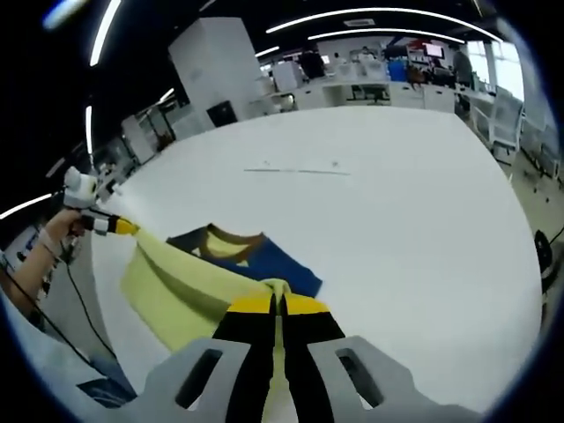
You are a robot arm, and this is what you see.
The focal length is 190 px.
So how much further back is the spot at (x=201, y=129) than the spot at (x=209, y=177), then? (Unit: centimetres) 134.7 centimeters
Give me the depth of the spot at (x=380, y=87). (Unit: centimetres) 287.2 centimeters
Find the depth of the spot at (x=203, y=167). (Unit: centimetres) 67.0 centimeters
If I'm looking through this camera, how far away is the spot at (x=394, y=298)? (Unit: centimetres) 16.5 centimeters
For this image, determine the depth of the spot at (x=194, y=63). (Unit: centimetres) 213.1 centimeters
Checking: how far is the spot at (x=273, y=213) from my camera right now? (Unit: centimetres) 34.0 centimeters
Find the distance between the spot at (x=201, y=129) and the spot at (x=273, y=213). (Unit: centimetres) 206.4 centimeters
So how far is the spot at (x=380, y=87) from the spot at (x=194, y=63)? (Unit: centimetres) 363.3 centimeters
